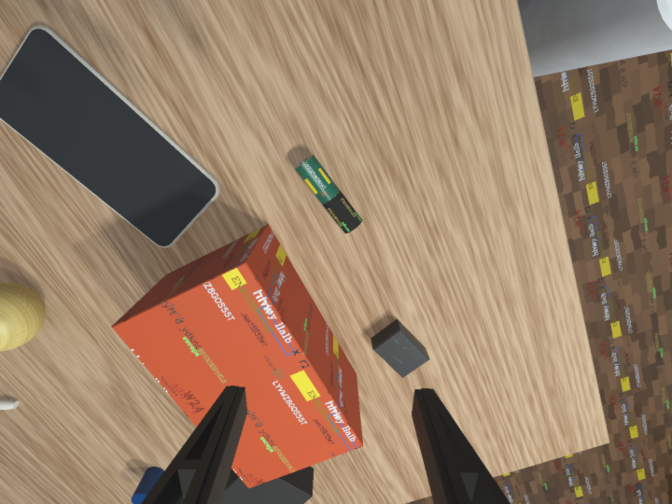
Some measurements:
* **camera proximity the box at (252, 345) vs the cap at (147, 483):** The box
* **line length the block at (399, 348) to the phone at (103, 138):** 29.5 centimetres
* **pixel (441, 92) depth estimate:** 26.1 centimetres
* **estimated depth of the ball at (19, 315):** 28.0 centimetres
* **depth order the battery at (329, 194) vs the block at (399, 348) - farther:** The block
